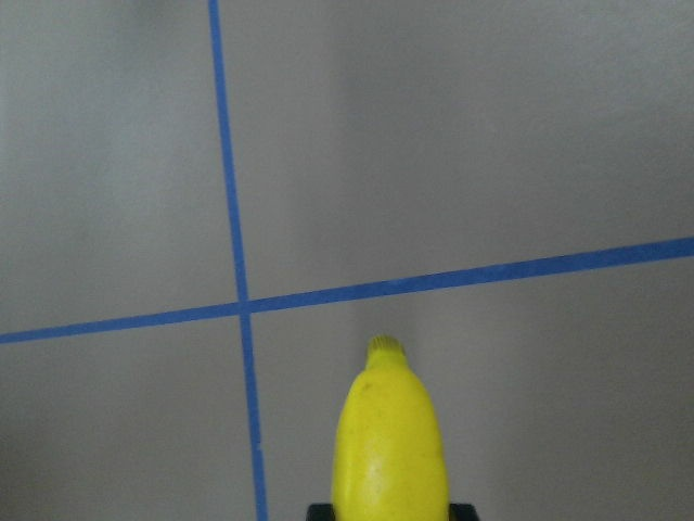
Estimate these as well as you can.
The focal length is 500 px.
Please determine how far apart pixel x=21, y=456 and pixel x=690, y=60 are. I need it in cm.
The distance is about 62.7 cm.
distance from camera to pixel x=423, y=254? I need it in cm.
I'd estimate 32.3 cm.
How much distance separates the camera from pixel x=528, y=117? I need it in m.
About 0.301 m.
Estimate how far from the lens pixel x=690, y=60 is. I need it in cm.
Somewhere near 26.6 cm.
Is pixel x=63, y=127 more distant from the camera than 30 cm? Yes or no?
Yes.
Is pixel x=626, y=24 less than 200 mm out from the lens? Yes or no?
No.
